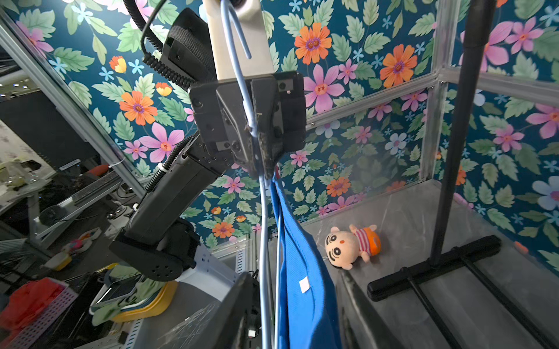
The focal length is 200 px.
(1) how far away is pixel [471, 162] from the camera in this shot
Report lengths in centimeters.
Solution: around 61.7 centimeters
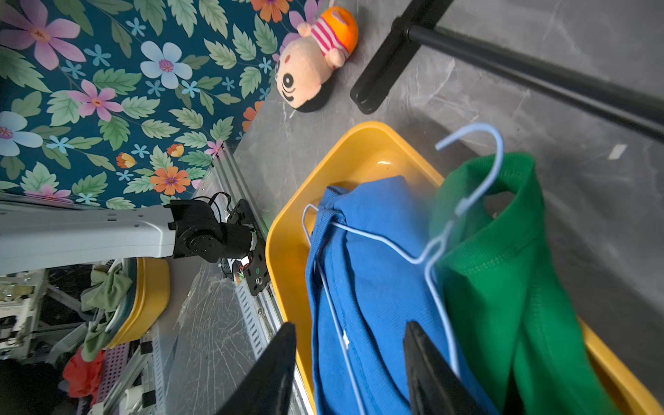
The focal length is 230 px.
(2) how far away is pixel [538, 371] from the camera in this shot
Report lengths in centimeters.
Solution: around 14.8 centimeters
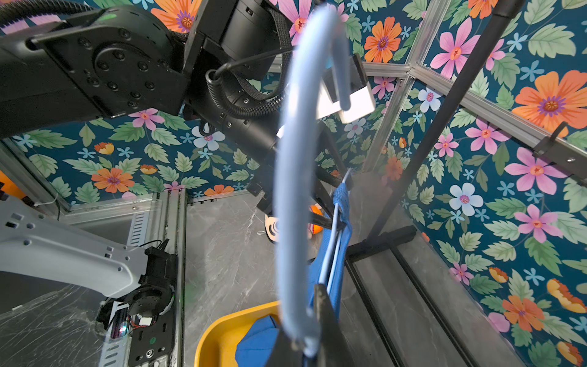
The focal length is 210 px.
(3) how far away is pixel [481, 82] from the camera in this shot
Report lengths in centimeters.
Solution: around 50.1 centimeters
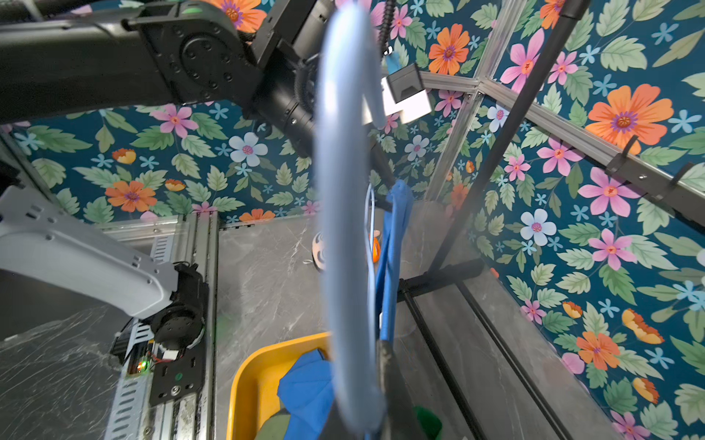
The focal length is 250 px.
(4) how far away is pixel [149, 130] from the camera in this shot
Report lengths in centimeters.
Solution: around 52.0 centimeters
